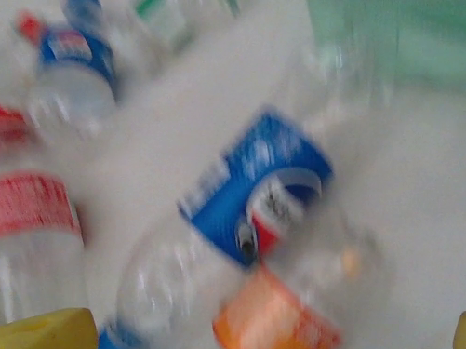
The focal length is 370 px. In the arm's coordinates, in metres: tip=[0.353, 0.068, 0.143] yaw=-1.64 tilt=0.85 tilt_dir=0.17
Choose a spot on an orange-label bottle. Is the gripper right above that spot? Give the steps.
Orange-label bottle: at (272, 331)
Spot straight below the gripper: (320, 329)
Gap right in the image ~ -0.020 m
Gap up in the image ~ -0.001 m
Image right, in the arm's axes = (cos(yaw), sin(yaw)) = (cos(-1.64), sin(-1.64)) = (-0.069, -0.998)
Image up, in the arm's axes = (-sin(yaw), cos(yaw)) = (0.998, -0.069)
Move = gap right * image right + gap up * image up = -0.020 * (-0.069, -0.998) + (-0.001) * (0.998, -0.069) = (0.000, 0.020) m
New position = tip + move = (0.353, 0.068) + (0.000, 0.020) = (0.353, 0.088) m
Length of the move = sqrt(0.000**2 + 0.020**2) = 0.02000 m
Lined up (within 0.02 m)? 0.02000 >= 0.02, so no
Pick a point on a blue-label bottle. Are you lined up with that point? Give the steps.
Blue-label bottle: at (246, 208)
Spot straight below the gripper: (320, 329)
Gap right in the image ~ -0.035 m
Gap up in the image ~ 0.060 m
Image right, in the arm's axes = (cos(yaw), sin(yaw)) = (cos(-1.64), sin(-1.64)) = (-0.069, -0.998)
Image up, in the arm's axes = (-sin(yaw), cos(yaw)) = (0.998, -0.069)
Move = gap right * image right + gap up * image up = -0.035 * (-0.069, -0.998) + 0.060 * (0.998, -0.069) = (0.062, 0.031) m
New position = tip + move = (0.353, 0.068) + (0.062, 0.031) = (0.415, 0.099) m
Length of the move = sqrt(0.062**2 + 0.031**2) = 0.069 m
Lined up (within 0.02 m)? 0.069 >= 0.02, so no
